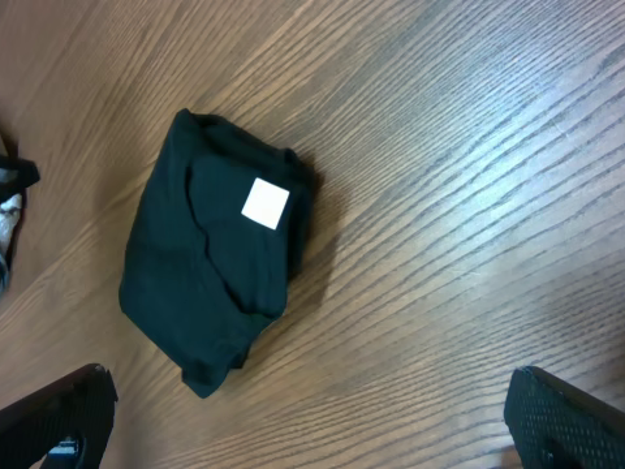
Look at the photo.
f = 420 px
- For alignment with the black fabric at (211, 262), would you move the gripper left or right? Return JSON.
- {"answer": "left"}
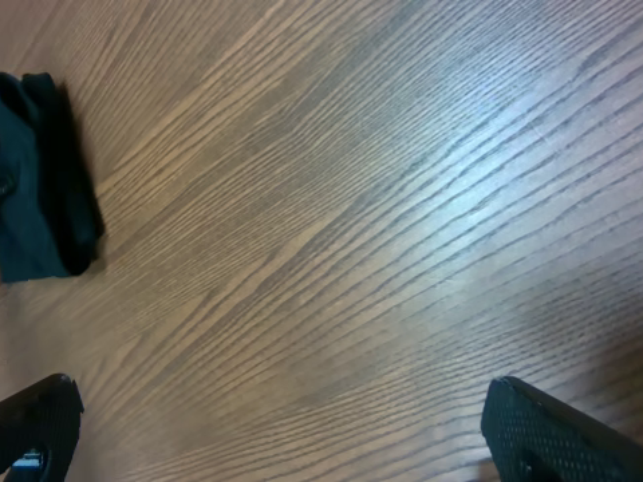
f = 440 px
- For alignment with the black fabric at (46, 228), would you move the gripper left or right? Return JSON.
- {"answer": "left"}
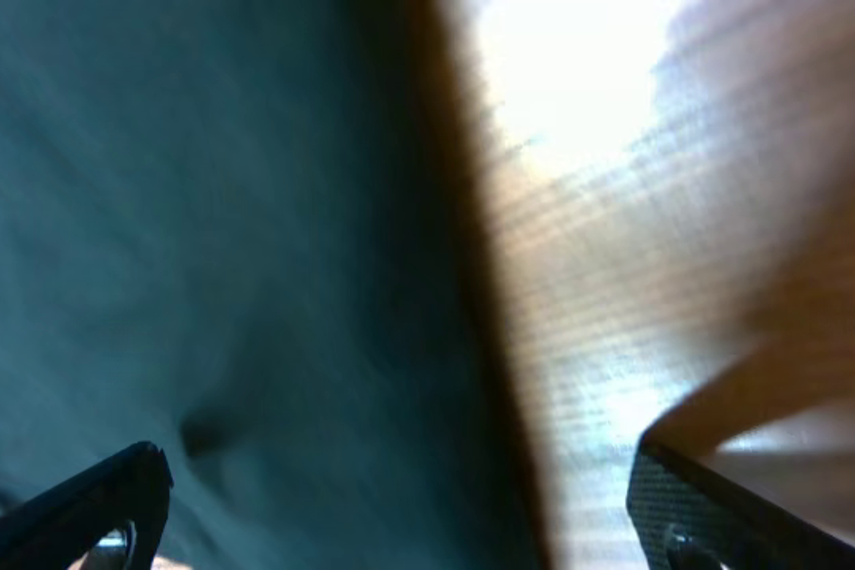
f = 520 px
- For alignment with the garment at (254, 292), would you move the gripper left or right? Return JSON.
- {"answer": "left"}
